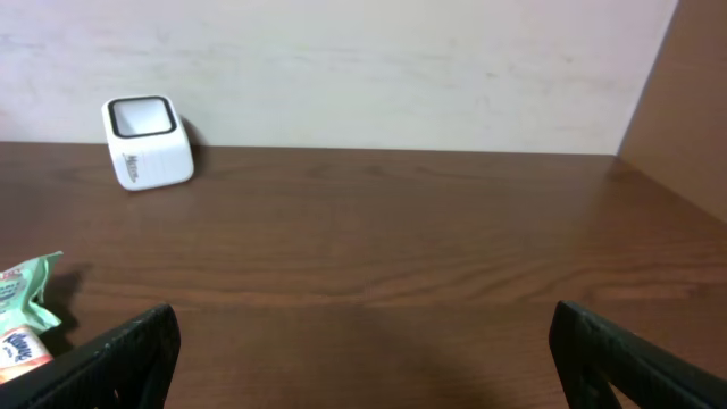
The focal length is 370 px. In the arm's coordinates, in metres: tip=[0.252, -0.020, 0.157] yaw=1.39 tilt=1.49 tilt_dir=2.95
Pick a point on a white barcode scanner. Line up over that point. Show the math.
White barcode scanner: at (149, 143)
Going straight down, the gripper lands: below the picture
Error right in the picture ≈ -0.253 m
Error up in the picture ≈ 0.355 m
Picture right, in the arm's axes = (cos(yaw), sin(yaw)) = (cos(1.39), sin(1.39)) = (0.180, 0.984)
Picture up, in the arm's axes = (-sin(yaw), cos(yaw)) = (-0.984, 0.180)
Move = error right * picture right + error up * picture up = -0.253 * (0.180, 0.984) + 0.355 * (-0.984, 0.180) = (-0.395, -0.185) m
New position = tip + move = (0.252, -0.020) + (-0.395, -0.185) = (-0.143, -0.205) m
Length of the move = sqrt((-0.395)^2 + (-0.185)^2) = 0.436 m
Lined up to begin with (within 0.02 m)? 0.436 >= 0.02, so no
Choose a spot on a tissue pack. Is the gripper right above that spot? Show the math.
Tissue pack: at (23, 283)
Going straight down, the gripper lands: below the picture
Error right in the picture ≈ -0.249 m
Error up in the picture ≈ 0.144 m
Picture right, in the arm's axes = (cos(yaw), sin(yaw)) = (cos(1.39), sin(1.39)) = (0.180, 0.984)
Picture up, in the arm's axes = (-sin(yaw), cos(yaw)) = (-0.984, 0.180)
Move = error right * picture right + error up * picture up = -0.249 * (0.180, 0.984) + 0.144 * (-0.984, 0.180) = (-0.187, -0.219) m
New position = tip + move = (0.252, -0.020) + (-0.187, -0.219) = (0.065, -0.239) m
Length of the move = sqrt((-0.187)^2 + (-0.219)^2) = 0.288 m
Lined up (within 0.02 m)? 0.288 >= 0.02, so no
